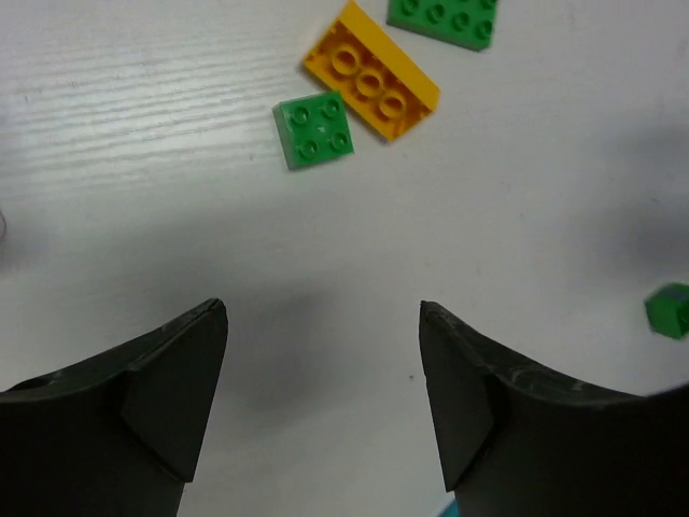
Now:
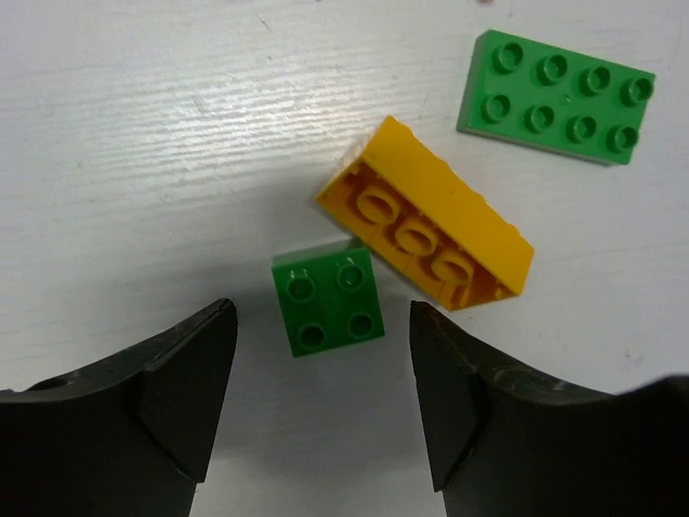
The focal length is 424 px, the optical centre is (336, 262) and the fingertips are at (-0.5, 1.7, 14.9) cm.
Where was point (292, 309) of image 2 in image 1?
[296, 129]
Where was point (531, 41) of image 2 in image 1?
out of view
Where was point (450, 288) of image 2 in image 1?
[392, 122]
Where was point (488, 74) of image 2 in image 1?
out of view
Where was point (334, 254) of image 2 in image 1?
[320, 93]
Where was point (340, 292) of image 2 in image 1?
[326, 118]
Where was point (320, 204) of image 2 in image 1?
[306, 66]
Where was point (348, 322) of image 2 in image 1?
[332, 138]
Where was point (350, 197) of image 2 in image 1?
[327, 57]
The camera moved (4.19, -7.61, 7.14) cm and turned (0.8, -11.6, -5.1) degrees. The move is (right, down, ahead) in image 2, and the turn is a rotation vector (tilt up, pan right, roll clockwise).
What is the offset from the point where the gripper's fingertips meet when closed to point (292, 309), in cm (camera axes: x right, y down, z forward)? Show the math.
Same point in image 1: (296, 129)
Lens distortion: small
Without the rotation = (296, 129) rotated by (-0.8, 11.6, 5.1) degrees = (394, 136)
Parallax in y = 136 - 309 = -173 px
Pixels from centre = 136 - 262 = -126 px
Depth = (focal length * move down - pixels from centre * move ahead) / parallax = (424 * (-7.61) - (-126) * 7.14) / (-173) = (-3226.64 - (-899.64)) / (-173) = -2327 / (-173) = 13.5 cm
Right of the camera = (x - centre x) * depth / focal length = (292 - 336) * 13.5 / 424 = -1.4 cm
Down from the camera = (y - centre y) * depth / focal length = (309 - 262) * 13.5 / 424 = 1.5 cm
Offset = (right, down, depth) - fingertips = (-1.4, 1.5, 13.5) - (-0.5, 1.7, 14.9) = (-0.9, -0.2, -1.4) cm
Between the fingers? maybe
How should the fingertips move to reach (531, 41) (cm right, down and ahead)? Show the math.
Same point in image 1: out of view, so can't triangulate
Depth ~ 13.5 cm
Right of the camera = (x - centre x) * depth / focal length = (531 - 336) * 13.5 / 424 = 6.2 cm
Down from the camera = (y - centre y) * depth / focal length = (41 - 262) * 13.5 / 424 = -7.0 cm
Offset = (right, down, depth) - fingertips = (6.2, -7.0, 13.5) - (-0.5, 1.7, 14.9) = (6.7, -8.7, -1.4) cm
Between the fingers? no
